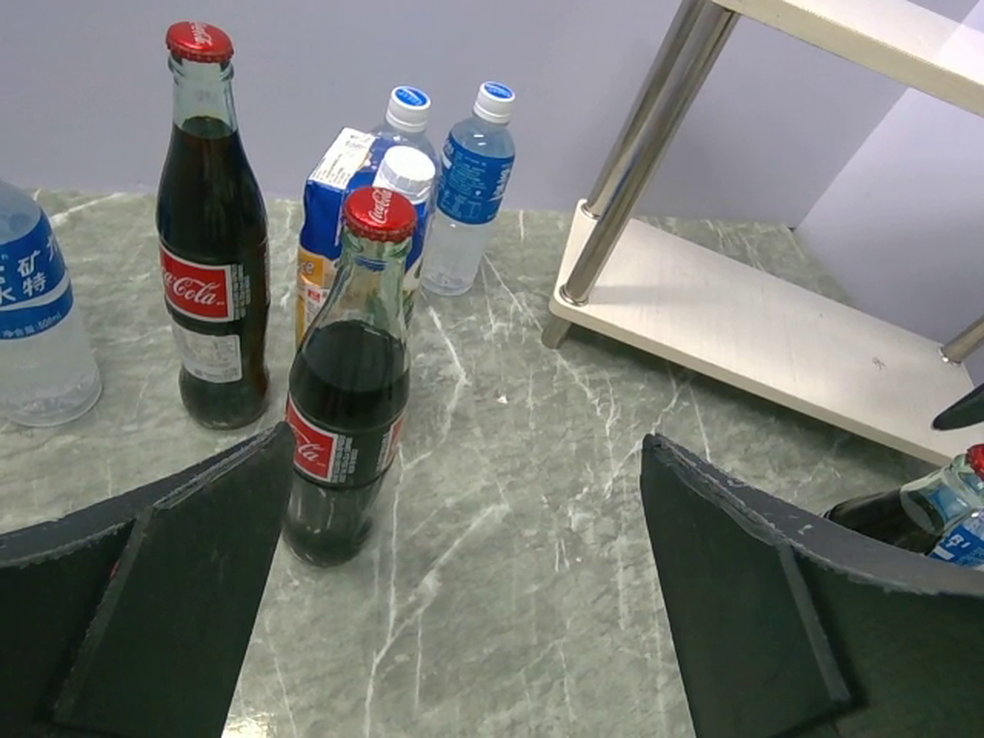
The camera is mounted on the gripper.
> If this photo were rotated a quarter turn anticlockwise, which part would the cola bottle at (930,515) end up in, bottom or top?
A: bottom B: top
B: top
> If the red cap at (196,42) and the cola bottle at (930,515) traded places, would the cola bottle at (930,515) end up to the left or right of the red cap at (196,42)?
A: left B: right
A: left
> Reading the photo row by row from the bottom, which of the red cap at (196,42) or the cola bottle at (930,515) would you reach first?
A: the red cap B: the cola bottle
B: the cola bottle
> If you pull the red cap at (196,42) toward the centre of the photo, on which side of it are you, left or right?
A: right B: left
A: right
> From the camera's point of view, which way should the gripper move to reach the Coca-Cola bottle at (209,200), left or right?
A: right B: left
B: left
